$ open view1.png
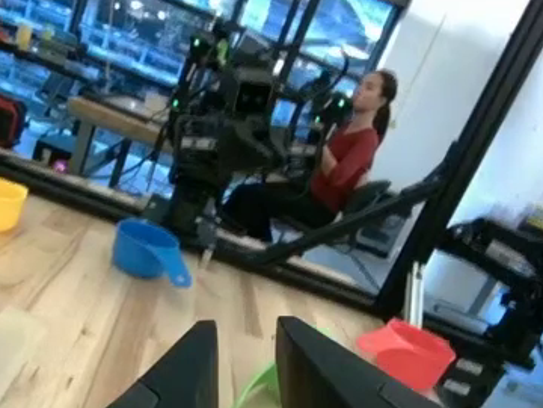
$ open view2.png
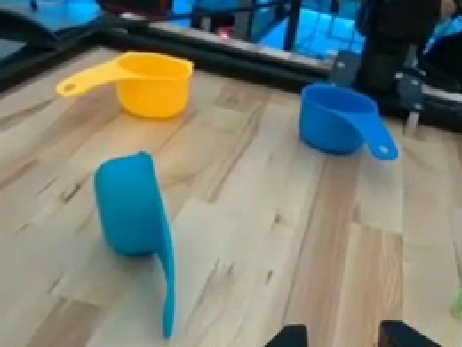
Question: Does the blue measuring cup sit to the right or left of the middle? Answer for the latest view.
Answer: right

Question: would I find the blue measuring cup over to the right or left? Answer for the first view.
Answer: left

